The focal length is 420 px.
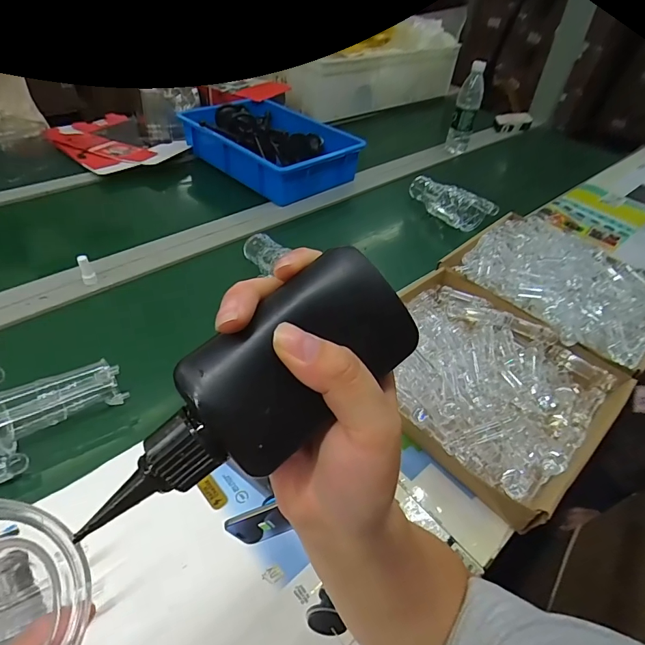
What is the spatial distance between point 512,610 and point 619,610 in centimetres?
42.1

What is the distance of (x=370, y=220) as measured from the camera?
1.020 m

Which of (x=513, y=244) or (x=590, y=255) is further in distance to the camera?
(x=513, y=244)

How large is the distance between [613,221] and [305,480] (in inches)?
45.99

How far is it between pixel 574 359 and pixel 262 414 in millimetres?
580

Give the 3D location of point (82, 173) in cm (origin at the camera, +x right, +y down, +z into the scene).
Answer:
(-55.1, -34.1, 95.2)

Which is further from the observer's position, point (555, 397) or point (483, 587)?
point (555, 397)

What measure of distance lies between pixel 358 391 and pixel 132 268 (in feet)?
2.206

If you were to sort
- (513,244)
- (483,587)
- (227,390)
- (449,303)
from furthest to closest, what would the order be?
(513,244), (449,303), (483,587), (227,390)

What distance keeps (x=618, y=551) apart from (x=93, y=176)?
4.046 ft

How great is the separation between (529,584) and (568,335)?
0.676m

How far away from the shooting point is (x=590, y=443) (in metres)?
0.477

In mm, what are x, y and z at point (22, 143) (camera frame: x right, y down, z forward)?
(-678, -403, 937)

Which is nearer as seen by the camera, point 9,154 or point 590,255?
point 590,255

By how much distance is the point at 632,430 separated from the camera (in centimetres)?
81.6

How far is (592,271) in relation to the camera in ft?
2.255

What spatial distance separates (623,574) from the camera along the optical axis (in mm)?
572

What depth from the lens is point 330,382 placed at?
151 millimetres

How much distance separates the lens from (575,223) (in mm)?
1001

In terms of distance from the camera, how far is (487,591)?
307mm

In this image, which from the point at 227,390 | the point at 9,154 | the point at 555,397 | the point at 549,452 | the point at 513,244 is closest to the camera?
the point at 227,390

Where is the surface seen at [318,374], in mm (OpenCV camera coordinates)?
(-2, 19, 151)

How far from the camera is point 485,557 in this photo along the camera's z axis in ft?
1.380
